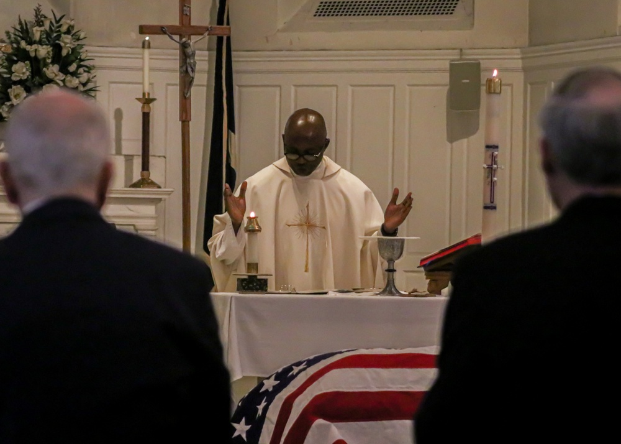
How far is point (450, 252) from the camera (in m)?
8.867
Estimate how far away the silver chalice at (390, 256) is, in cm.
889.1
